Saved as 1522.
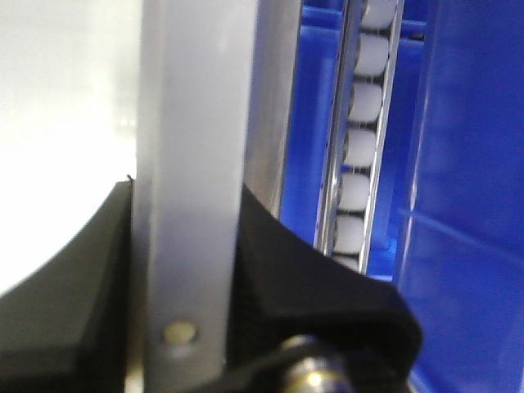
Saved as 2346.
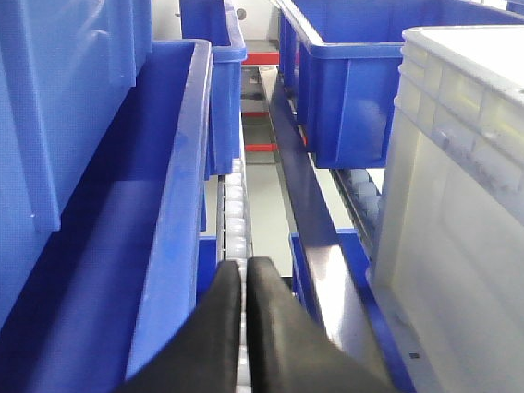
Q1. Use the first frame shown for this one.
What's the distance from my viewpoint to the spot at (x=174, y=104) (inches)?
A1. 3.0 in

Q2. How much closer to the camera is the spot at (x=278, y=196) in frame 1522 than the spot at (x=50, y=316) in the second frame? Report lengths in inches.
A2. 3.9 in

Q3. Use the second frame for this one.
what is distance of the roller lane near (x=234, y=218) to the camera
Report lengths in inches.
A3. 20.4 in

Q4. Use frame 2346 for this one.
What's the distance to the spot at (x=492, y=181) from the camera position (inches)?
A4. 8.9 in

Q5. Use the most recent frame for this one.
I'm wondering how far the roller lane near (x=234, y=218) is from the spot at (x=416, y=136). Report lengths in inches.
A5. 10.0 in

